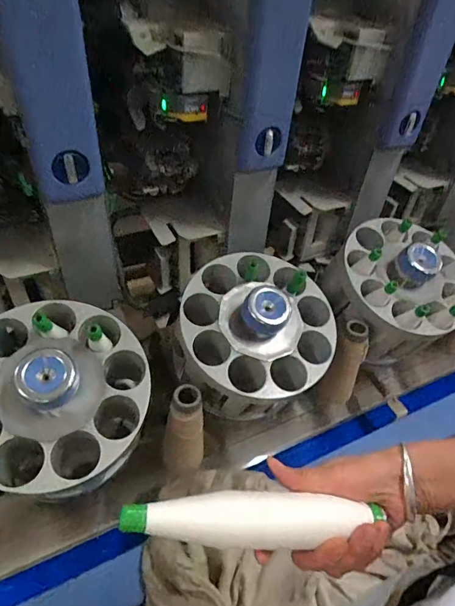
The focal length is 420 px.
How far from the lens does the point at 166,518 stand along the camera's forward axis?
299mm

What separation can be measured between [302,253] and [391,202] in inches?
11.84

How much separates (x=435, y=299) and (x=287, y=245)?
1.258ft

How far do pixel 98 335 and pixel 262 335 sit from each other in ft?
0.769

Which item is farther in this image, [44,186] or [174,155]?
[174,155]

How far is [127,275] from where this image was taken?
848mm

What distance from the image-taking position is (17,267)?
69.3 centimetres

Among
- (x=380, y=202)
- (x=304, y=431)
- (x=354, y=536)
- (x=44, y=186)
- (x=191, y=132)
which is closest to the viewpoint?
(x=354, y=536)

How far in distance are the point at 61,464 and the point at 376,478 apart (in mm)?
355

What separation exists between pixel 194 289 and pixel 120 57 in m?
0.347

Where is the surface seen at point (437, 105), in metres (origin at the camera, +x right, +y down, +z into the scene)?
(0.497, -0.468, 0.997)

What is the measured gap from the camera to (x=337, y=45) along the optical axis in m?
0.786

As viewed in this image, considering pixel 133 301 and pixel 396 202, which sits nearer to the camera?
pixel 133 301

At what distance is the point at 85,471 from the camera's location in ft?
1.665

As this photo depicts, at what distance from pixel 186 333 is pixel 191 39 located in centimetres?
40.6

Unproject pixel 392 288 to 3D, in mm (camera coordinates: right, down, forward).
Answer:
(276, -25, 705)

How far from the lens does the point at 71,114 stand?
1.719ft

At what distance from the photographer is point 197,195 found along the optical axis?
77.6 centimetres

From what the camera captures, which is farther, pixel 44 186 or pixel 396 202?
pixel 396 202

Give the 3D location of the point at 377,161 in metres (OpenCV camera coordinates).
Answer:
(0.362, -0.341, 1.019)

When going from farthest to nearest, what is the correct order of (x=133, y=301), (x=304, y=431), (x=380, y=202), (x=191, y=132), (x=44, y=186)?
(x=304, y=431) → (x=380, y=202) → (x=133, y=301) → (x=191, y=132) → (x=44, y=186)

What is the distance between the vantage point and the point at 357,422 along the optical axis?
1.252 meters

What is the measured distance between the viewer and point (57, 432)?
51.6cm
